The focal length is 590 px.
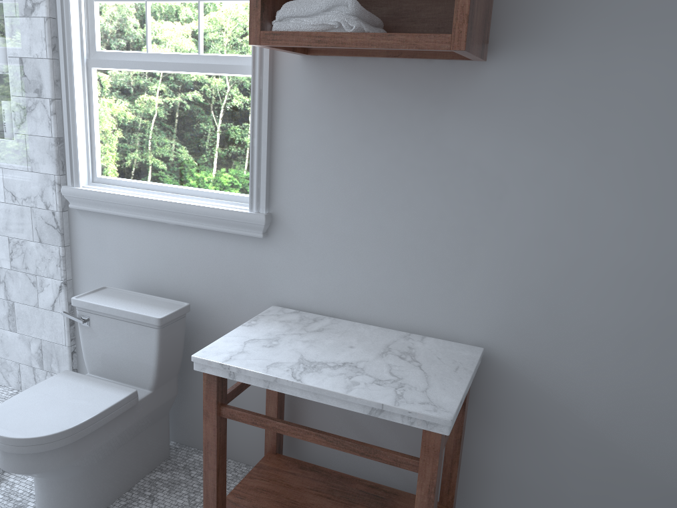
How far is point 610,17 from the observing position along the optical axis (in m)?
1.70

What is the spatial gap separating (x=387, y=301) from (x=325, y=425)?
2.00 feet

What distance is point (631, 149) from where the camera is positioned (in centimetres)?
176

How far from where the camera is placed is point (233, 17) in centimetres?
1390

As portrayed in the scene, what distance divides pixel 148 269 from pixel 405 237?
1.17 metres

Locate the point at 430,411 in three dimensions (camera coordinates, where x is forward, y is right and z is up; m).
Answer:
(1.61, 0.25, -0.43)

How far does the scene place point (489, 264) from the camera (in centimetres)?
199

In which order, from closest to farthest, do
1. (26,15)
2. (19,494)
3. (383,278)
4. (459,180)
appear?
(459,180)
(383,278)
(19,494)
(26,15)

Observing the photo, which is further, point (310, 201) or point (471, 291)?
point (310, 201)

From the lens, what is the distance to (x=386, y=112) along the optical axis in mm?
2015

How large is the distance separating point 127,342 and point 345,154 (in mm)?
1135

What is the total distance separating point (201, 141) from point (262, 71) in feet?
40.6

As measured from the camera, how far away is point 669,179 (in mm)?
1737

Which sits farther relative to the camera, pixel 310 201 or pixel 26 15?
pixel 26 15

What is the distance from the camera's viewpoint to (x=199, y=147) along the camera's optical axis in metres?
14.0

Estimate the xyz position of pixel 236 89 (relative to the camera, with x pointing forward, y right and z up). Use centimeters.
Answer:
(1393, -240, 386)

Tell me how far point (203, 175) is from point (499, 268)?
12.8 metres

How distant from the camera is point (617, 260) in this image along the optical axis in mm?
1836

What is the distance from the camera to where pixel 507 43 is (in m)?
1.82

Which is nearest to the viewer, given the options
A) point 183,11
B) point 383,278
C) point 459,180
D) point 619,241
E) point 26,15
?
point 619,241

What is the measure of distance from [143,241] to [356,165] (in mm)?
1036

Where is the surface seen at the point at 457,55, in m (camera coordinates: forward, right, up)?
(1.86, 0.37, 0.62)
